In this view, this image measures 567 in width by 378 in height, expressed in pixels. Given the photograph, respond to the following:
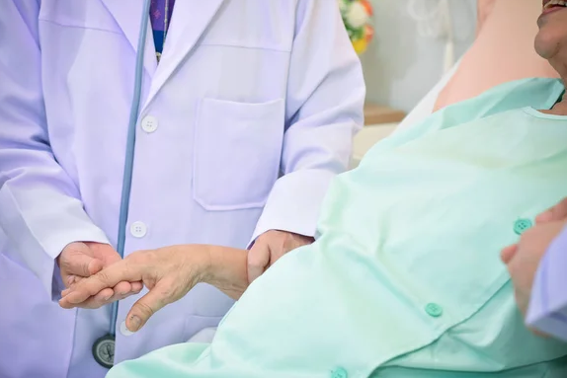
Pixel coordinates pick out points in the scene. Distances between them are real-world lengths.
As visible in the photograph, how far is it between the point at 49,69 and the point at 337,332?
704mm

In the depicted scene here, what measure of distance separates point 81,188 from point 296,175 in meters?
0.39

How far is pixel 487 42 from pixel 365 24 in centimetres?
67

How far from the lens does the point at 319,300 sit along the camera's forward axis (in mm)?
943

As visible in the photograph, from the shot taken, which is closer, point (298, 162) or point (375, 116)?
point (298, 162)

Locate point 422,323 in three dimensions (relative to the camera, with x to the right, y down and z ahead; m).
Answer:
(0.19, 0.18, 0.89)

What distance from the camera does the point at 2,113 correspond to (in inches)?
47.0

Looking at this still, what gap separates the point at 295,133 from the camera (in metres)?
1.27

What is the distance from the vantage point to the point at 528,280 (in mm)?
687

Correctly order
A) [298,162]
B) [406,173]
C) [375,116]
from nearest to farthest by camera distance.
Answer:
[406,173]
[298,162]
[375,116]

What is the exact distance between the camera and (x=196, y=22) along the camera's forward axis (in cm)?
117

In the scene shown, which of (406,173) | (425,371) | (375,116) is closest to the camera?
(425,371)

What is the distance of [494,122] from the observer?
1.10 meters

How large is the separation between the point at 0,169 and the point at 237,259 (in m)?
0.46

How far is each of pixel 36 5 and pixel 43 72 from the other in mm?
122

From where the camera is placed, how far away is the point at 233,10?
1217mm

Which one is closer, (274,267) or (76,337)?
(274,267)

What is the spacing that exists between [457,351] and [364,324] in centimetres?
13

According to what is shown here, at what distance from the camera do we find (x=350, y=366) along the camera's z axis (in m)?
0.88

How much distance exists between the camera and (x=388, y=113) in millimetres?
2129

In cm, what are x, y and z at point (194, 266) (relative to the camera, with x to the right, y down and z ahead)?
(-15, 13, 108)

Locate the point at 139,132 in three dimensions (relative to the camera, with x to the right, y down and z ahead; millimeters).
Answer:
(-254, -100, 1173)

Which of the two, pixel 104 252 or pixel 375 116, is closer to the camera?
pixel 104 252
